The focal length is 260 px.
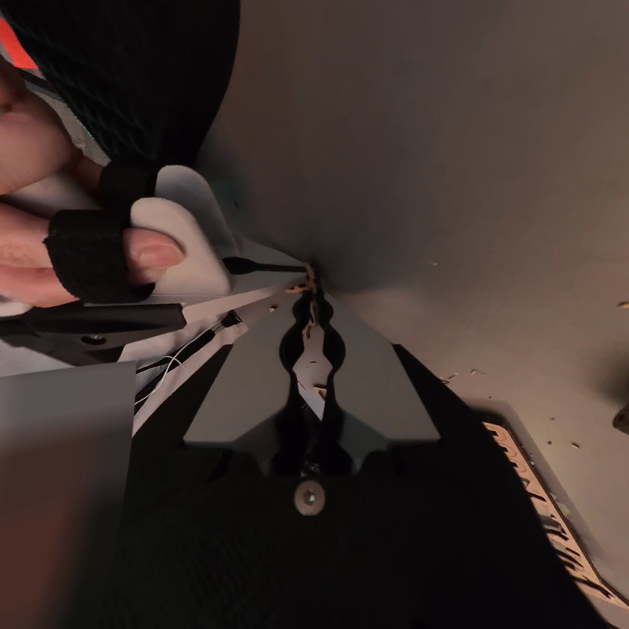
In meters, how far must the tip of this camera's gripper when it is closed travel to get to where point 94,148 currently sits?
0.516

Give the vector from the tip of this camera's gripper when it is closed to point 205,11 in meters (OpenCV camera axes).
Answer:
(-0.032, -0.081, -0.071)

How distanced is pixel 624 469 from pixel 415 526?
0.122 metres

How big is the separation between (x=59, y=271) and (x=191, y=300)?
1.81 inches

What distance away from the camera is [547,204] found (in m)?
0.068

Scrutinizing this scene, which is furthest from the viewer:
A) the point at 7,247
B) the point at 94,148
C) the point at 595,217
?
the point at 94,148

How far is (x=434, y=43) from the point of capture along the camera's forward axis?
6.2 centimetres

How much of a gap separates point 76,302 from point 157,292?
3.2 centimetres

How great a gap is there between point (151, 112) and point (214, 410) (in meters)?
0.134

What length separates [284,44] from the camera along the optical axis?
0.274 feet

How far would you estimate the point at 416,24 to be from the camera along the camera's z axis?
0.062 m

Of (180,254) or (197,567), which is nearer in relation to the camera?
(197,567)

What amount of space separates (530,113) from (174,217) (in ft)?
0.365

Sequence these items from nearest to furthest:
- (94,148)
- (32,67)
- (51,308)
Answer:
(51,308), (94,148), (32,67)

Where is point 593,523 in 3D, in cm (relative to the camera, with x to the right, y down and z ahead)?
(14.4, 10.8, 13.6)

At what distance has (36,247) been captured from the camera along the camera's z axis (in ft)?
0.292

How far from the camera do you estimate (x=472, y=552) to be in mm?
43

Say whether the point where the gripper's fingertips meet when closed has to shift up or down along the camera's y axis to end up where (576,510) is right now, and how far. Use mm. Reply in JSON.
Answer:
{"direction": "down", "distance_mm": 116}

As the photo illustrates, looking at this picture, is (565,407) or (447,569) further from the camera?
(565,407)

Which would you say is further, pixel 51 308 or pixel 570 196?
pixel 51 308

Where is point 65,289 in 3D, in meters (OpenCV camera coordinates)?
(-0.090, -0.009, 0.095)

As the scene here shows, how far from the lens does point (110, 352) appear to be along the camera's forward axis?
0.192 meters

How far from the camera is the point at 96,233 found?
0.295 ft

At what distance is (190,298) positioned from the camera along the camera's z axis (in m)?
0.126

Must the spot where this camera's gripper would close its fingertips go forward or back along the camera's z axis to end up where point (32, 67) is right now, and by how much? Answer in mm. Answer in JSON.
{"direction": "forward", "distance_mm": 731}

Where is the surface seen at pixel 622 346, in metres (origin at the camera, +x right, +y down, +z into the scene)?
(0.091, 0.009, 0.078)

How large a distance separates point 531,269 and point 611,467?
0.098 m
